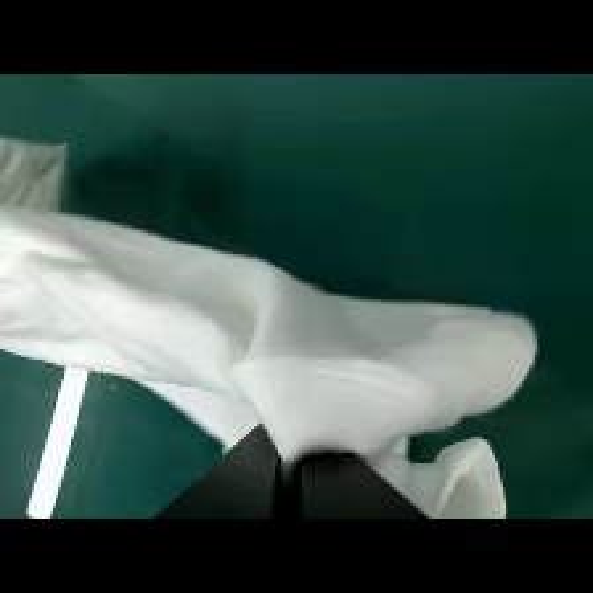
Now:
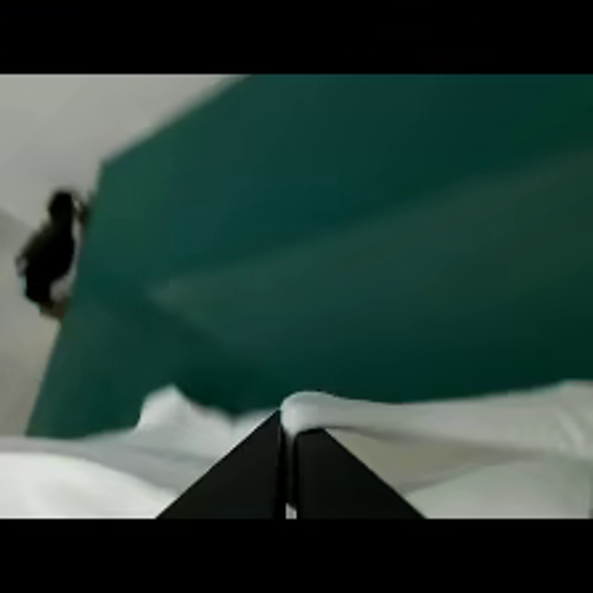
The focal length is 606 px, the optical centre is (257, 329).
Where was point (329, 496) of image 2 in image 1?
on the gripper
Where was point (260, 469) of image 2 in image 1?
on the gripper
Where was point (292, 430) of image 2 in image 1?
on the gripper
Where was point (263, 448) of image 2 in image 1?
on the gripper
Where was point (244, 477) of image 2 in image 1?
on the gripper
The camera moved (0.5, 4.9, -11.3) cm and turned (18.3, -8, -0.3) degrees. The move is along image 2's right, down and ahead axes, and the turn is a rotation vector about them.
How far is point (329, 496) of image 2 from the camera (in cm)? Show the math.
Match in image 1: it moves with the camera, so can't triangulate
Estimated depth ≈ 11.4 cm
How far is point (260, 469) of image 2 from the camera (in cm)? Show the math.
Match in image 1: it moves with the camera, so can't triangulate
Estimated depth ≈ 12.7 cm
